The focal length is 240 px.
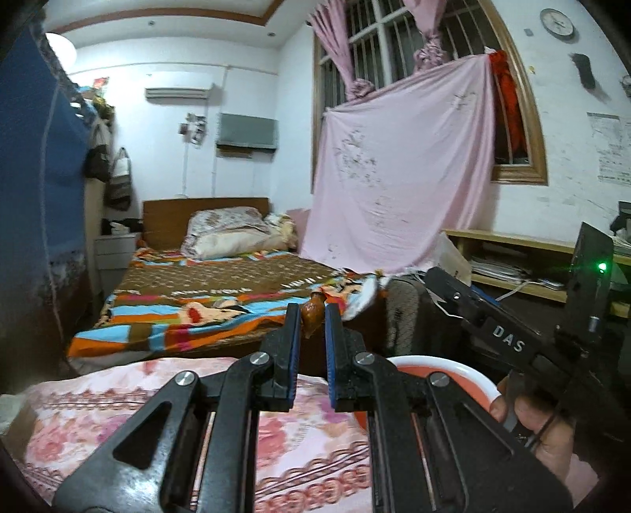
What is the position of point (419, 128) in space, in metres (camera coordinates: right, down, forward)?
(0.590, -0.677, 1.113)

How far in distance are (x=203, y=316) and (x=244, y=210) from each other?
62.35 inches

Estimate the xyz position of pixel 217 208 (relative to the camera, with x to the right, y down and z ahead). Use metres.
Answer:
(-0.985, -0.455, 2.404)

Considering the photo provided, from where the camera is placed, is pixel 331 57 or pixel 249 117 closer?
pixel 331 57

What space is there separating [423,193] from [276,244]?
143.2cm

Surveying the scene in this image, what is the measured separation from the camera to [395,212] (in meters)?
1.31

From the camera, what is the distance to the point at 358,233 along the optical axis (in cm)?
156.5

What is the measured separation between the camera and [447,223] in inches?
39.89

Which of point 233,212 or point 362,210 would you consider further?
point 233,212

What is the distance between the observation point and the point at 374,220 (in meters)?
1.46

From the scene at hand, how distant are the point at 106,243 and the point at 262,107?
231.0cm

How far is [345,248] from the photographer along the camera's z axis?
5.469 ft

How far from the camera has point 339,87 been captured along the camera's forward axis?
66.14 inches

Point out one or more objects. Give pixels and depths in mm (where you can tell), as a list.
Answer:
- pink floral cloth (112,421)
- bedspread (204,300): 951 mm
- glossy brown scrap (310,317): 121 mm

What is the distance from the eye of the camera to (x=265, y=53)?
242.9 centimetres

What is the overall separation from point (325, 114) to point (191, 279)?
166.0 cm

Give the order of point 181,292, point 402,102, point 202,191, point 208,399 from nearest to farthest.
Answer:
point 208,399
point 181,292
point 402,102
point 202,191

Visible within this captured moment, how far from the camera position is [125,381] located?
0.23 meters
